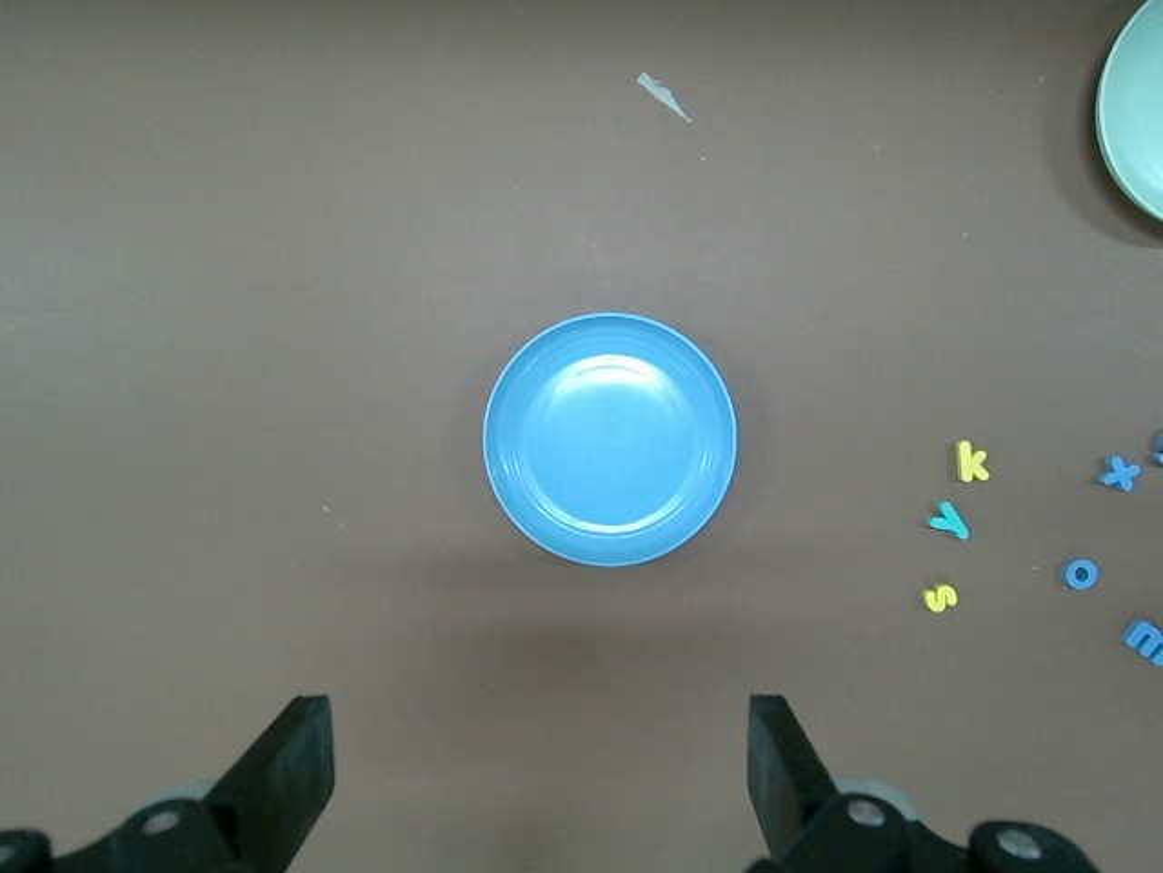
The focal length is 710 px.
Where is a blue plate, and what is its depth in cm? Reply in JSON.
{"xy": [611, 439], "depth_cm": 56.7}
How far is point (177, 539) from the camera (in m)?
0.586
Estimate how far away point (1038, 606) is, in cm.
57.3
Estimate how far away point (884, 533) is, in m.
0.572
